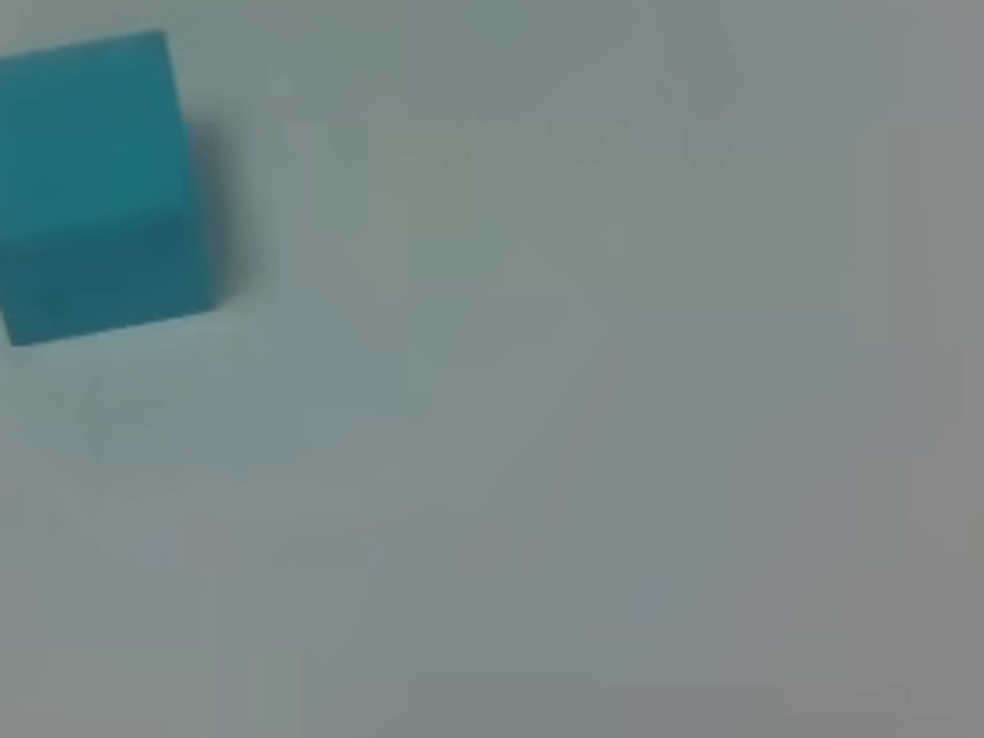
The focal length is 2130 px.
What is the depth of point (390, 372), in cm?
39.2
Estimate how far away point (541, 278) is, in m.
0.402
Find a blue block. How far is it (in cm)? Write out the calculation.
Location: (78, 138)
Opposite edges: (59, 51), (110, 326)
Apparent span = sqrt((110 - 59)**2 + (326 - 51)**2) = 280 px
Real span ~ 5.2 cm
Distance = focal length * real span / apparent span = 2130 * 5.2 / 280 = 39.6 cm
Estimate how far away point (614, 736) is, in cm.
34.8
